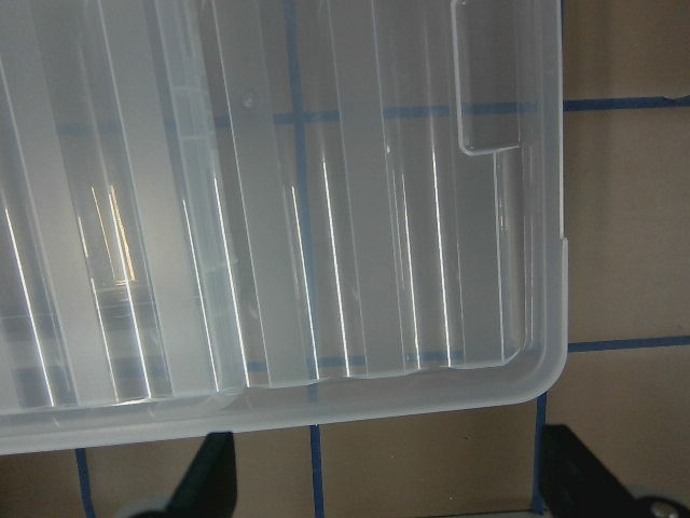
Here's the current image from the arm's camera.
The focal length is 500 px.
### Along the viewing direction, how far away is pixel (570, 18)? Use a full sentence.
The range from the camera to pixel (570, 18) is 44.8 cm.

### Along the viewing direction, how far away is pixel (648, 480)? Use a full sentence.
The range from the camera to pixel (648, 480) is 55.5 cm.

### Along the viewing direction, how far away is pixel (631, 90)? Use a full sentence.
The range from the camera to pixel (631, 90) is 46.3 cm.

